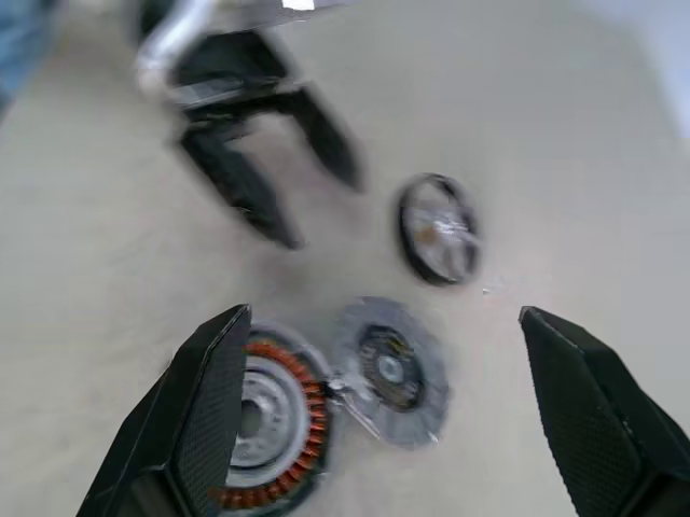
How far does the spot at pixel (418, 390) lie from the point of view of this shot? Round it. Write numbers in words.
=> Twenty-three centimetres
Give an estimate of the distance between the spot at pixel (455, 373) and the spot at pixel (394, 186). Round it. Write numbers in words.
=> Fourteen centimetres
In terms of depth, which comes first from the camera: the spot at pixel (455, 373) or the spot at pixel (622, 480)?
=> The spot at pixel (622, 480)
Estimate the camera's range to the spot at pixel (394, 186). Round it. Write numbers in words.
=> Thirty-one centimetres
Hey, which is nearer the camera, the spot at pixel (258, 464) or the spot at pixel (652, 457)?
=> The spot at pixel (652, 457)
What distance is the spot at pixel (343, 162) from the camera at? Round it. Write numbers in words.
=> Twenty-six centimetres
